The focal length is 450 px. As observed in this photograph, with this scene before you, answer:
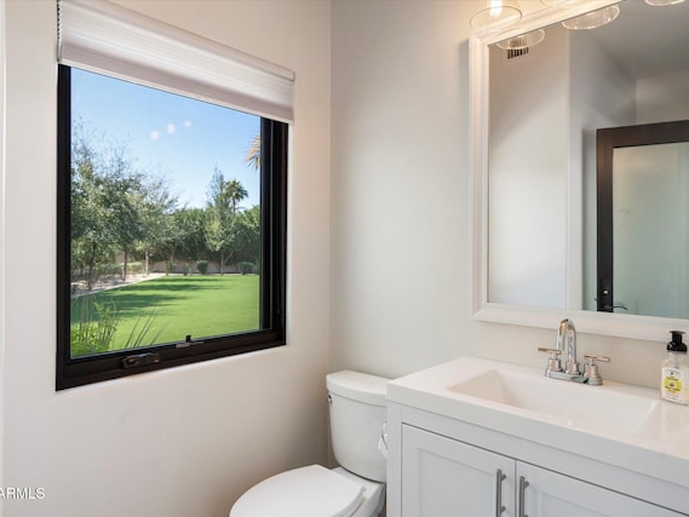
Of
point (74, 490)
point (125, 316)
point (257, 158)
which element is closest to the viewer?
point (74, 490)

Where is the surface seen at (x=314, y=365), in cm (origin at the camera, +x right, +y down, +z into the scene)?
(-13, 47, 200)

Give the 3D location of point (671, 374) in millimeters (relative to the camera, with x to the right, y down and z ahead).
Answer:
(795, 283, 1094)

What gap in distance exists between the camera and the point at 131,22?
1370mm

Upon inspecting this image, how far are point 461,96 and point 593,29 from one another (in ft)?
1.40

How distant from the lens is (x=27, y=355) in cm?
120

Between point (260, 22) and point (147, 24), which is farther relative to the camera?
point (260, 22)

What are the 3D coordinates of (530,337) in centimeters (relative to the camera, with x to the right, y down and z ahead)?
(59, 25, 142)

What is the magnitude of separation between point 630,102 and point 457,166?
542mm

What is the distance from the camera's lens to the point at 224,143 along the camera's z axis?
178cm

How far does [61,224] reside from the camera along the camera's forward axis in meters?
1.32

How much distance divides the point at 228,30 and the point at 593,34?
122 cm

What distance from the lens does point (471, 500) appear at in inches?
42.7

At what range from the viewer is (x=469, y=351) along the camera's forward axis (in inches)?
61.7

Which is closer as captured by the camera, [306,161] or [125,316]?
[125,316]

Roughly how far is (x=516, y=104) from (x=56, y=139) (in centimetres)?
140

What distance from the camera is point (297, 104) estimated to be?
74.9 inches

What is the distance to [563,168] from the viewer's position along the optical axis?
137 cm

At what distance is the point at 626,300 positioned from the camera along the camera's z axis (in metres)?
1.24

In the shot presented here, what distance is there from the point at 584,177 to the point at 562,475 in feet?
2.71

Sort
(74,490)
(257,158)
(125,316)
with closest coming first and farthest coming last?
(74,490)
(125,316)
(257,158)

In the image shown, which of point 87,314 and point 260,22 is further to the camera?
point 260,22

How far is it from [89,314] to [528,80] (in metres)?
1.59
